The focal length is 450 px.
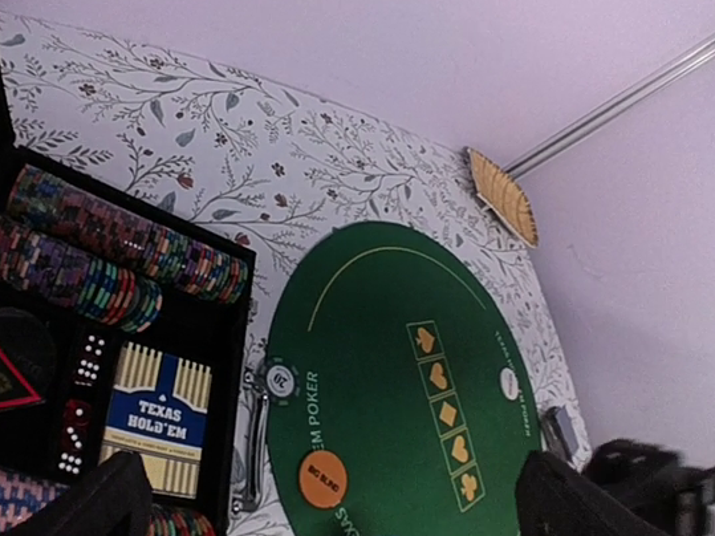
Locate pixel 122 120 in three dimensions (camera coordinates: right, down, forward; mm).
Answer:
(-207, -130, 348)

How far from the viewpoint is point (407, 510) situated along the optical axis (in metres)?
0.393

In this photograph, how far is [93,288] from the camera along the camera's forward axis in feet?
0.790

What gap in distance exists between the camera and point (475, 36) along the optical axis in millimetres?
540

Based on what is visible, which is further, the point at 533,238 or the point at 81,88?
the point at 533,238

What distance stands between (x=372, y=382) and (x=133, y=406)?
241 millimetres

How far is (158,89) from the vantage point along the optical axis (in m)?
0.389

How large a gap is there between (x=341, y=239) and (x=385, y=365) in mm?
142

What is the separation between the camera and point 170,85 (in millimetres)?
401

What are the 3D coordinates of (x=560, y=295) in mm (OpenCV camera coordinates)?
(425, 59, 883)

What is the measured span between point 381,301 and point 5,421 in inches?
14.78

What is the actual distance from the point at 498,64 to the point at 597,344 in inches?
22.54

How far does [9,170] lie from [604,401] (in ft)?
3.207

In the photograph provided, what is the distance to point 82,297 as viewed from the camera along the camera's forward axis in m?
0.237

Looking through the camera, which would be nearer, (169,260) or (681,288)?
(169,260)

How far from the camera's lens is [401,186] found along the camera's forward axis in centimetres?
62.7

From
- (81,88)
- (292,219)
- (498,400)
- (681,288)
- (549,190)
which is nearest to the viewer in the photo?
(81,88)

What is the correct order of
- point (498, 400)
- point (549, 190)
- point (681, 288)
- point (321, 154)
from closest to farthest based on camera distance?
point (321, 154) < point (498, 400) < point (681, 288) < point (549, 190)

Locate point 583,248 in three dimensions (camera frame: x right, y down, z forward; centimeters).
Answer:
(46.4, -3.6, 85.3)

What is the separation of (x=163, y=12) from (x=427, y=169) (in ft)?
1.514

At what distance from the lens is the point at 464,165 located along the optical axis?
2.713 ft

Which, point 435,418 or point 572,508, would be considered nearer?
point 572,508

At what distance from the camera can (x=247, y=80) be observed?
1.604 ft
